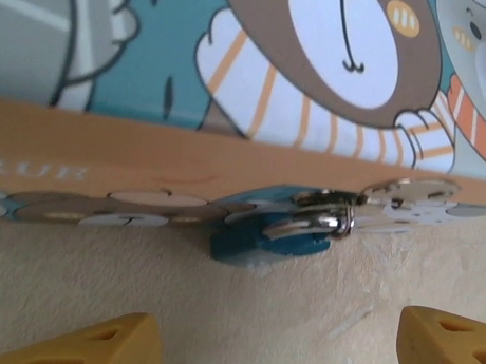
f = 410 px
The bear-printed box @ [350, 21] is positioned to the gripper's right.
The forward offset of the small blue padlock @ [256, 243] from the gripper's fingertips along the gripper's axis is 1.1 centimetres.
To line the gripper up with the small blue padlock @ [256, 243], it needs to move 0.5 centimetres left.
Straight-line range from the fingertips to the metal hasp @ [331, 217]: 3.0 centimetres.
